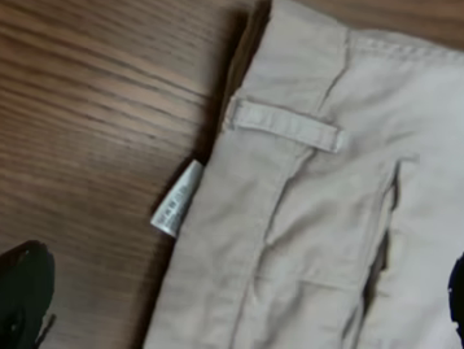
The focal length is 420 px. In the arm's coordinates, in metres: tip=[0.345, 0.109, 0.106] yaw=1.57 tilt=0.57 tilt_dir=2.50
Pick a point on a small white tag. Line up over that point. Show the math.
Small white tag: pixel (169, 214)
Spot straight below the gripper: (170, 186)
Error right in the picture: about 0.000 m
Error up in the picture: about -0.013 m
Picture right, in the arm's axes = (cos(yaw), sin(yaw)) = (cos(1.57), sin(1.57)) = (0.001, 1.000)
Picture up, in the arm's axes = (-sin(yaw), cos(yaw)) = (-1.000, 0.001)
Move = error right * picture right + error up * picture up = 0.000 * (0.001, 1.000) + (-0.013) * (-1.000, 0.001) = (0.013, 0.000) m
Goal = tip + move = (0.345, 0.109) + (0.013, 0.000) = (0.358, 0.109) m
Length of the move = sqrt(0.013^2 + 0.000^2) = 0.013 m
Lined up before moving (within 0.02 m)? 0.013 < 0.02, so yes
